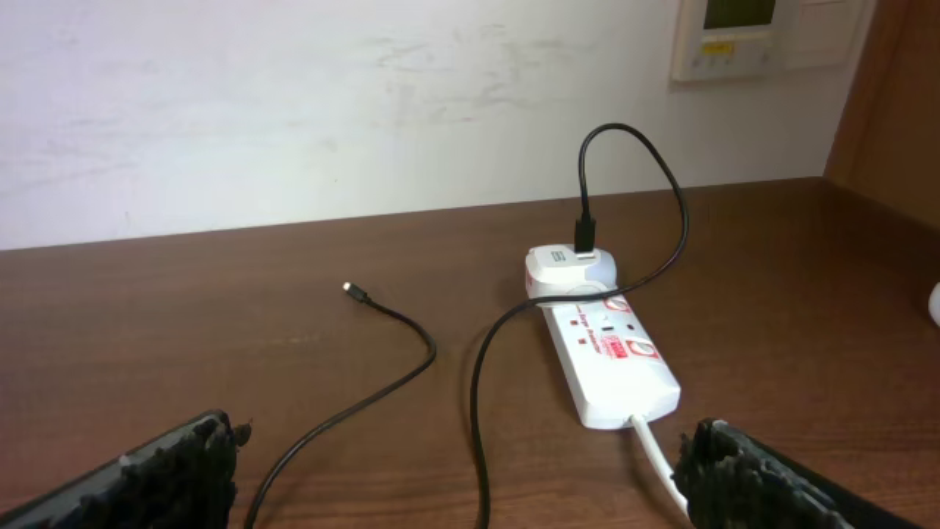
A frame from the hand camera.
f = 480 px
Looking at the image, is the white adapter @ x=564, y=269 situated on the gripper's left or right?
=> Right.
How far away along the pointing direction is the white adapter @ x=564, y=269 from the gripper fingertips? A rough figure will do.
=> 0.26 m.
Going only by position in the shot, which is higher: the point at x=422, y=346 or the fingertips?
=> The point at x=422, y=346.
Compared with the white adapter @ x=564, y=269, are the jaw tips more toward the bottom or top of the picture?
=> Bottom.
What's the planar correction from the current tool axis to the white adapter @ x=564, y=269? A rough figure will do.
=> 0.07 m to the right; 0.09 m down.
